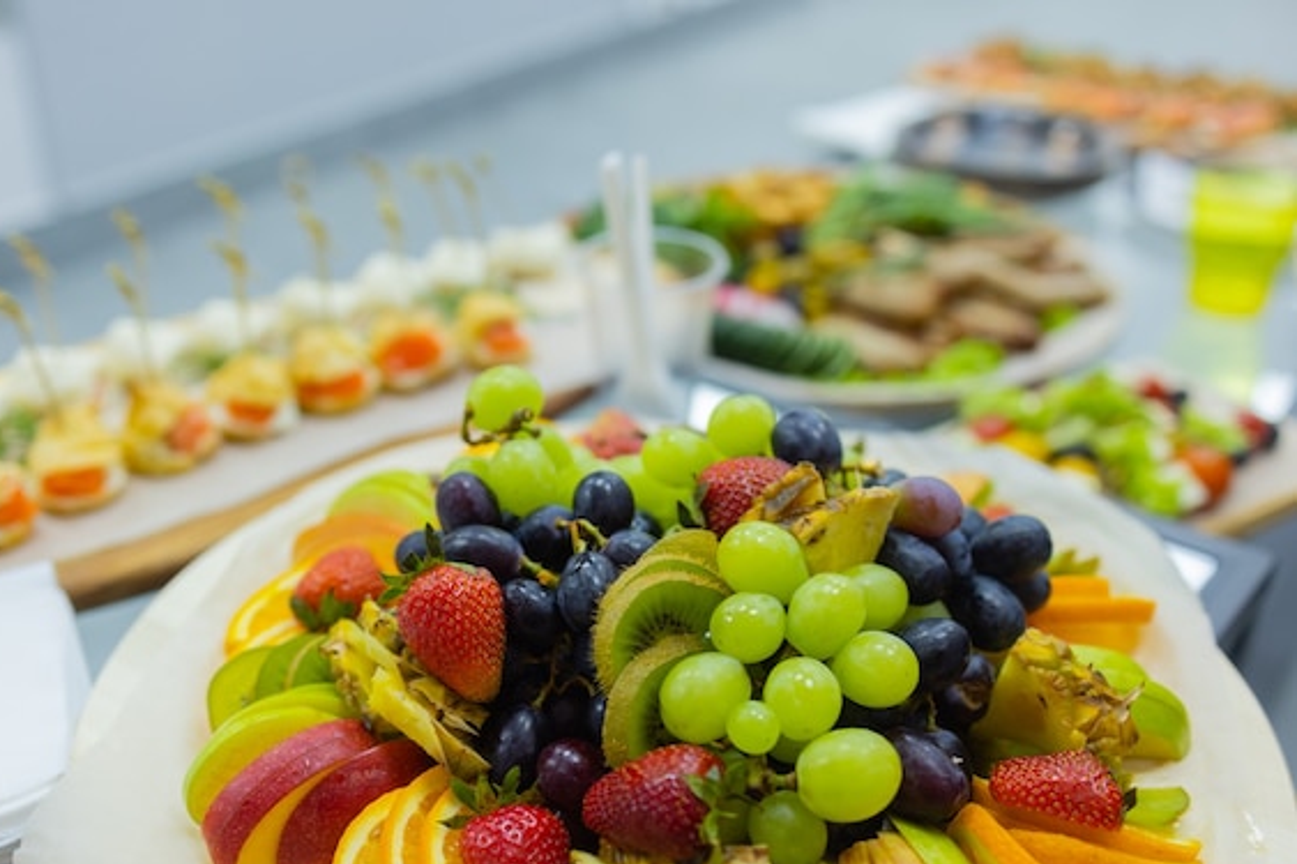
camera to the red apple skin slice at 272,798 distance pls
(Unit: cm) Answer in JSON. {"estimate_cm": 67.6}
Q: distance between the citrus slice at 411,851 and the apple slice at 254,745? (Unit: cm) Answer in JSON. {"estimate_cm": 7.5}
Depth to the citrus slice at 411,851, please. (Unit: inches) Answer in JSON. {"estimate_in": 26.2}
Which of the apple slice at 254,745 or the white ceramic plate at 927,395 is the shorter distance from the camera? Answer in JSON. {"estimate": "apple slice"}
